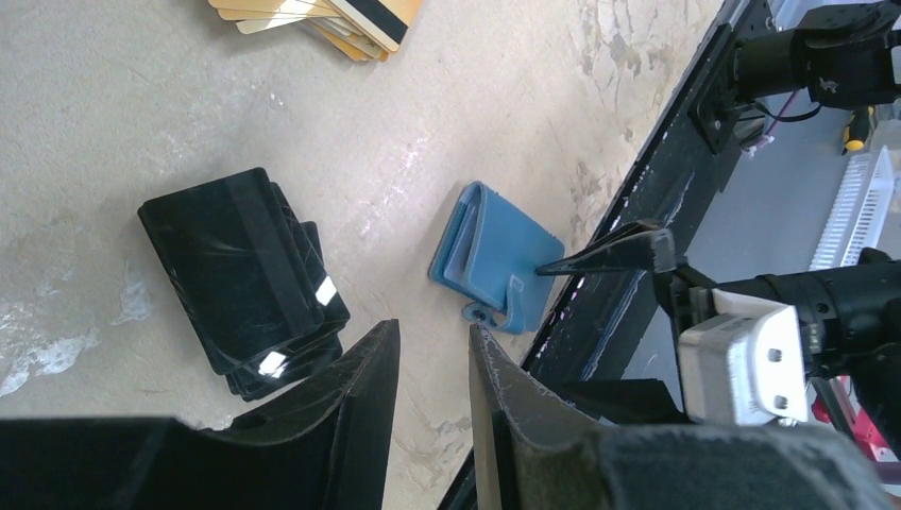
1. For this frame, decide whether the end effector is aligned with the card holder @ (495,247) to within 5 cm. Answer yes or no.
no
2. If I'm looking through this camera, how far away is the card holder @ (495,247) (cm)? Roughly is fine. Tell me briefly.
33 cm from the camera.
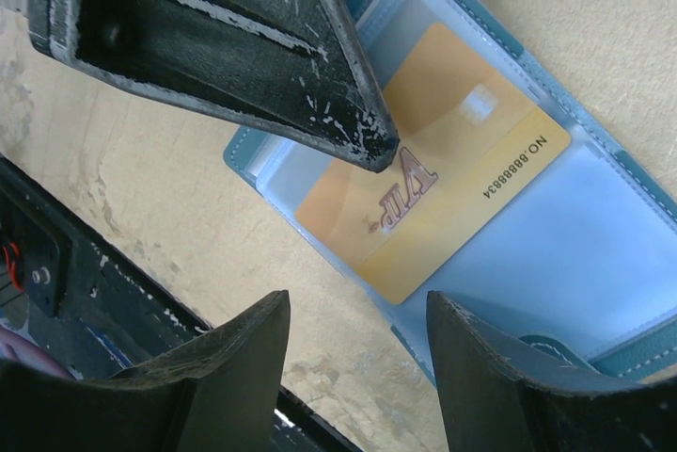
3. If I'm looking through this camera, how far away is the card holder @ (590,270) (cm)? Roughly is fine. Tell me briefly.
12 cm from the camera.
